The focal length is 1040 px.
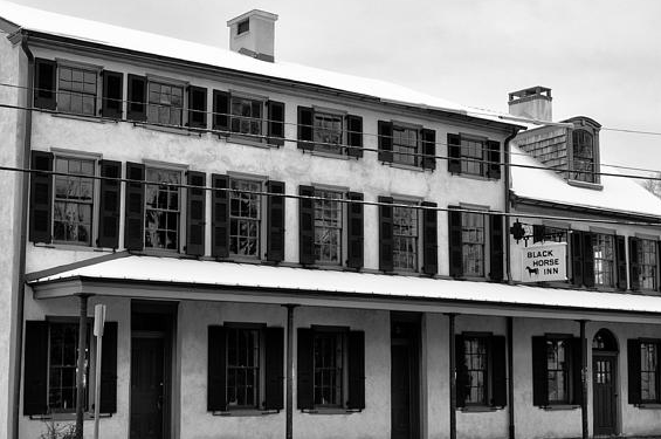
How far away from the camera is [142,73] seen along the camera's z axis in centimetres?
2166

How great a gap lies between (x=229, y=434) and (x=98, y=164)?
6.11 m

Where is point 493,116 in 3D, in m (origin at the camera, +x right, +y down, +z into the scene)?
(4.25, -2.69, 27.41)

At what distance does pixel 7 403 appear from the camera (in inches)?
752

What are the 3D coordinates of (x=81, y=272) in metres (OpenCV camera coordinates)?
(-4.55, 0.96, 19.04)

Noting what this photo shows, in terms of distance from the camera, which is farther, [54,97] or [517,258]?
[517,258]

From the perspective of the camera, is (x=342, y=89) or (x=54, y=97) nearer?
(x=54, y=97)

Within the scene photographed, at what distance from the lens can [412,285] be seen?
24.1m

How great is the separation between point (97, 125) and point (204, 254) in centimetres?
344

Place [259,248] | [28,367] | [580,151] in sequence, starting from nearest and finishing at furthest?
[28,367] → [259,248] → [580,151]

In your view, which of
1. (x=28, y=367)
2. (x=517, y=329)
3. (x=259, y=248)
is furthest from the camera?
(x=517, y=329)

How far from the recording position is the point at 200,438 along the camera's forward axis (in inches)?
827

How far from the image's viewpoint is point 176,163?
21.8 metres

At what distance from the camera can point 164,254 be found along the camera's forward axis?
843 inches

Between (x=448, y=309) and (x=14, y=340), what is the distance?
923 centimetres

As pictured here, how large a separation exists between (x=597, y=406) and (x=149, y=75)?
15.4 metres

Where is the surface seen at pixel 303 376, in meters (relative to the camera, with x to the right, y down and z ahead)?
(-0.59, 3.45, 22.92)

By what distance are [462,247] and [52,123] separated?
1125cm

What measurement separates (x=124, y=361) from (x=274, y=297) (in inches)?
128

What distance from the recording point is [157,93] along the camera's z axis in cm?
2202

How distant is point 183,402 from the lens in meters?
20.9

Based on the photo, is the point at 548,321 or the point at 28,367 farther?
the point at 548,321

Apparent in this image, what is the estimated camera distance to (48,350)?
771 inches
